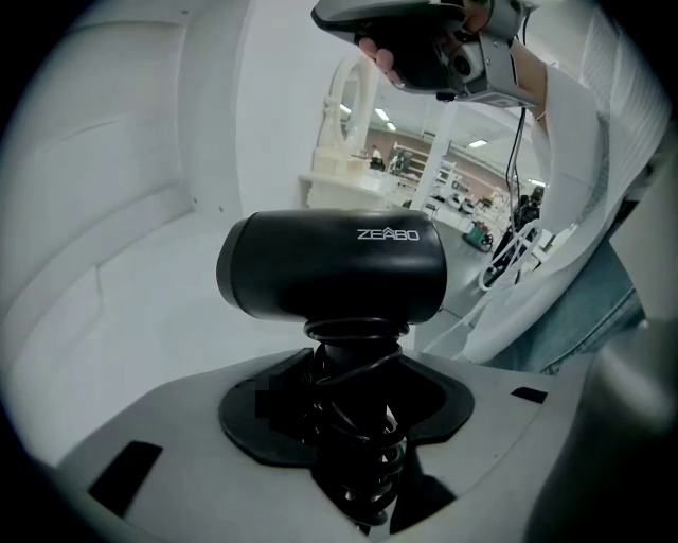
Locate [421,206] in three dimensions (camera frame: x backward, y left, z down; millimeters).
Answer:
(-2802, -1551, -1259)

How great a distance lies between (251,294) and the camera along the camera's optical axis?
90mm

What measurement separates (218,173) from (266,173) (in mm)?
356

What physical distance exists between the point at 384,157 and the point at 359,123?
308.9 cm

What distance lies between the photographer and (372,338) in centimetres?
8.6

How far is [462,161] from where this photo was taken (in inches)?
95.65

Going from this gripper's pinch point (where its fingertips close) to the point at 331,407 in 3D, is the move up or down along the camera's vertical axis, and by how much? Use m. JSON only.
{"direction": "down", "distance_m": 0.037}

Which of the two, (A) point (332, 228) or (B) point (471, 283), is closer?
(A) point (332, 228)

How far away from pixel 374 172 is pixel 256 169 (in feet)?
2.907

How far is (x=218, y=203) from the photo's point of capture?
11.21 inches

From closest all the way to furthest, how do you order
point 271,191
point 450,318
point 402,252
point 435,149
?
point 402,252 → point 271,191 → point 450,318 → point 435,149

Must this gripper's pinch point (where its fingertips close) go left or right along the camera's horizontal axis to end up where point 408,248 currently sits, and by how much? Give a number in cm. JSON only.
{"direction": "right", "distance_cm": 2.9}

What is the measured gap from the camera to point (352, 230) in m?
0.087

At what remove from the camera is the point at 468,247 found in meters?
2.122

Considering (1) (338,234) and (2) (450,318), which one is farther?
(2) (450,318)

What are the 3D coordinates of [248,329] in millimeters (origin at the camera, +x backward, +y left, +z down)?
(-174, 113, 71)

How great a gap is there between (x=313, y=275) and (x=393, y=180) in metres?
1.159

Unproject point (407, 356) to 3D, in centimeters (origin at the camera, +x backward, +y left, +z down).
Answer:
(-8.7, -4.0, 5.2)

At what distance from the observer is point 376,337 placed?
86 millimetres

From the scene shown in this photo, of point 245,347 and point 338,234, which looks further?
point 245,347

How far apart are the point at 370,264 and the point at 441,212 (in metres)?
3.290

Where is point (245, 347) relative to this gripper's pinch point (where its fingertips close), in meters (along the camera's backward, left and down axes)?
(-0.048, 0.118, 0.034)

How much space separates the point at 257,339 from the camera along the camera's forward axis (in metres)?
0.168

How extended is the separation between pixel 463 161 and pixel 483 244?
6.086 ft

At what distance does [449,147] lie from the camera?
2.298 metres

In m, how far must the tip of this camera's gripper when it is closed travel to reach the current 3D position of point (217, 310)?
0.186

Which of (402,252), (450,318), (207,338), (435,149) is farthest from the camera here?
(435,149)
